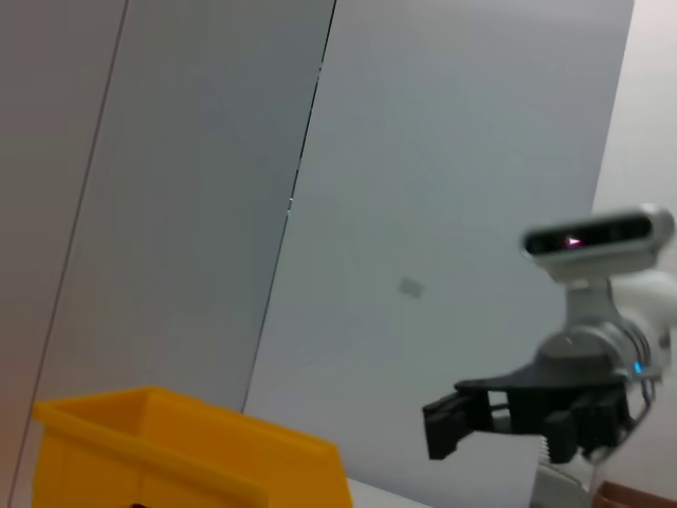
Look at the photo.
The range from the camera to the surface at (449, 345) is 85 centimetres.
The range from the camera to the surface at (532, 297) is 82 centimetres.
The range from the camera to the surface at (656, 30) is 254 centimetres.
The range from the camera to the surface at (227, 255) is 79 centimetres.
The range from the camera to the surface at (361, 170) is 90 centimetres.
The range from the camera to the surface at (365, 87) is 90 centimetres.
